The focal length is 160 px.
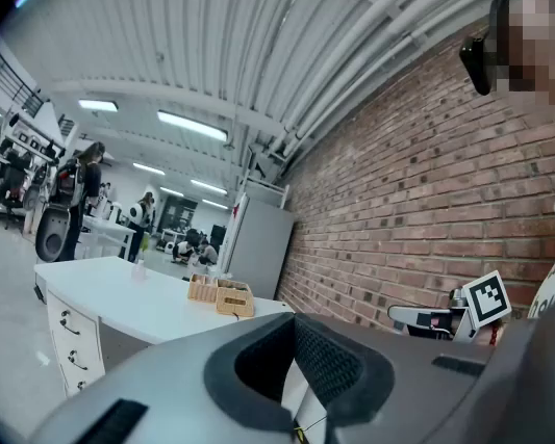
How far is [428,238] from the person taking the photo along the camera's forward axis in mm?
434

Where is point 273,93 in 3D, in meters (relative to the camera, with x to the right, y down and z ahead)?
(-0.085, -1.696, 1.785)

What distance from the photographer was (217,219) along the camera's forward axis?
4.83 m

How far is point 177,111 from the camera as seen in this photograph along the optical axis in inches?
93.12

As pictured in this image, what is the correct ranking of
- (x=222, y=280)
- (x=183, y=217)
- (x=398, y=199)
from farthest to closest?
(x=183, y=217) → (x=222, y=280) → (x=398, y=199)

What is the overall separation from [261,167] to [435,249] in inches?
115.56

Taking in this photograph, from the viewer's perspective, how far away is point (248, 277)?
140.9 centimetres

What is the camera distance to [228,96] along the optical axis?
1955mm

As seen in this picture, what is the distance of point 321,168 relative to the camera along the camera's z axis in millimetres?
1572

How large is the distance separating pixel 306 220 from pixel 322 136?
1196 millimetres

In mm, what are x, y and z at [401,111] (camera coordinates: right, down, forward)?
(730, -698, 696)

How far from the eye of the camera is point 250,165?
10.717 feet

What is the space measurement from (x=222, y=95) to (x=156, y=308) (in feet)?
8.67

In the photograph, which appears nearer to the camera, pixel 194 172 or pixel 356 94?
pixel 356 94

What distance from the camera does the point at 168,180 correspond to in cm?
441.4

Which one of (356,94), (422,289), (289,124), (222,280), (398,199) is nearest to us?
(422,289)

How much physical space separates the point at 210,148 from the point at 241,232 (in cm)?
302.4

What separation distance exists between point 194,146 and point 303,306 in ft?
13.59

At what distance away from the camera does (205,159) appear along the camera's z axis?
12.701 feet

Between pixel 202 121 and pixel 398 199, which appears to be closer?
pixel 398 199

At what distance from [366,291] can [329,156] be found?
1.30m

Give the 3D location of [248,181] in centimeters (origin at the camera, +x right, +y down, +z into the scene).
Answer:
(-39.6, -55.2, 212.0)

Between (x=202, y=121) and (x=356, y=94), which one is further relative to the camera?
(x=202, y=121)
